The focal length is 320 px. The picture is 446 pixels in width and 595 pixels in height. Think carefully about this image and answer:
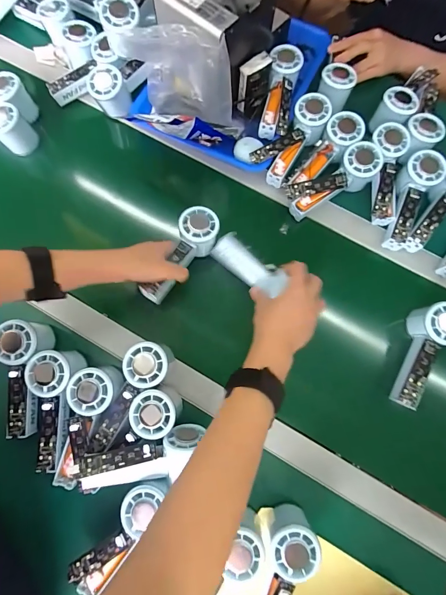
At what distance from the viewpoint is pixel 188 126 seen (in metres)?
0.46

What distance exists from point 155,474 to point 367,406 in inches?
31.34

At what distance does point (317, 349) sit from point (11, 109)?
1048 mm

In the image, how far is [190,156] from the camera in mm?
539

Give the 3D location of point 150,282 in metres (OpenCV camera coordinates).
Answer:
(-0.098, -0.020, 0.424)

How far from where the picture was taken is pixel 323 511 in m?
0.41

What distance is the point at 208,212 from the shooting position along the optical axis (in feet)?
1.50

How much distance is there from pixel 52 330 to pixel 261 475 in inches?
14.35

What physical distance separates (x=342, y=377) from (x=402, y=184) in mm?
725

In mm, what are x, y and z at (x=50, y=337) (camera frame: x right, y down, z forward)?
(-252, 58, 459)

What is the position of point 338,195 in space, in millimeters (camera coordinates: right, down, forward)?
(192, -170, 522)

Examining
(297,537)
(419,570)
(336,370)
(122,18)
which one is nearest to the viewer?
(297,537)

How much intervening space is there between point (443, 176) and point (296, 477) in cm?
48.7

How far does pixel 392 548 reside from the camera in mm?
406

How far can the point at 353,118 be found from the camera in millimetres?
490

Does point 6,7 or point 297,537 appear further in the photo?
point 6,7

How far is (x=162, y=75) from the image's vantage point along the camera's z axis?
48.2 cm

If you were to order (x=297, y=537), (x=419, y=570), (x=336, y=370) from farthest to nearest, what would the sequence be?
(x=336, y=370) → (x=419, y=570) → (x=297, y=537)

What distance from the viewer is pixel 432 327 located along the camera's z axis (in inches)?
16.74

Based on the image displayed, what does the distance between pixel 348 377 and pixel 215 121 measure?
0.88 metres

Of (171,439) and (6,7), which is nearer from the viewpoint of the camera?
(171,439)

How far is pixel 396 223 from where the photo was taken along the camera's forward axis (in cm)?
48.7

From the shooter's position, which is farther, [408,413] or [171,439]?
[408,413]
